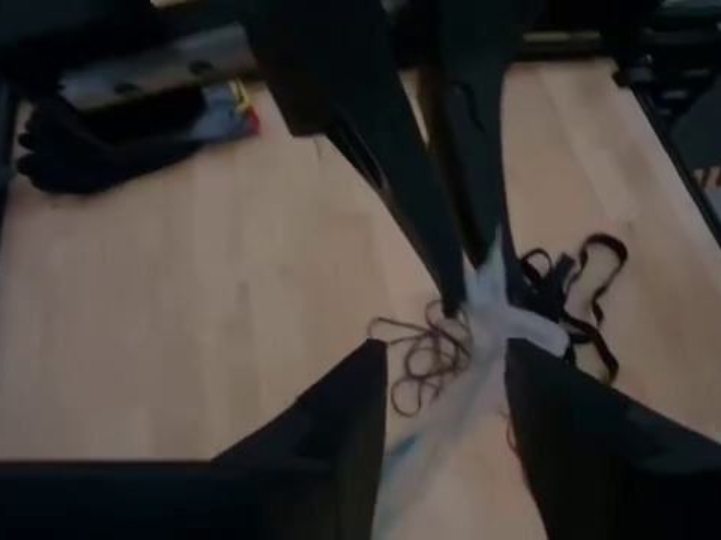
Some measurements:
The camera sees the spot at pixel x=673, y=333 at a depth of 453 millimetres.
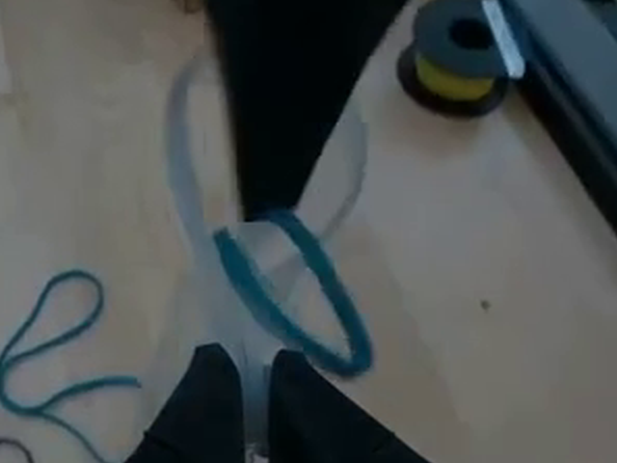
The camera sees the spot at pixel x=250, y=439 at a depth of 86 millimetres.
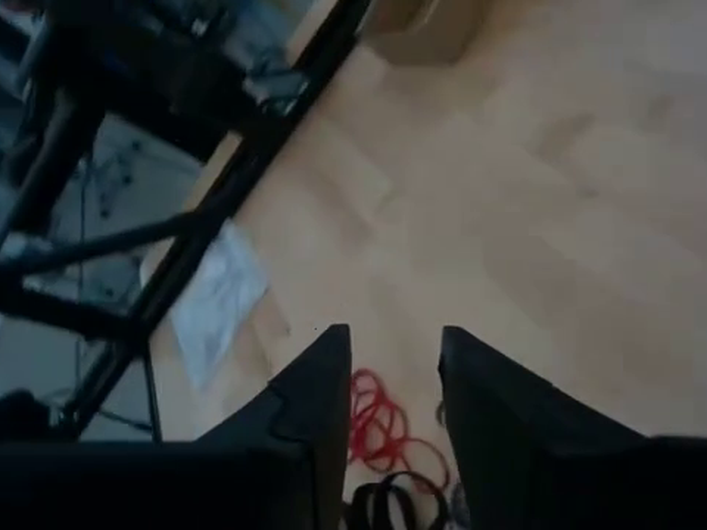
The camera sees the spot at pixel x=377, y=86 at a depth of 524 millimetres.
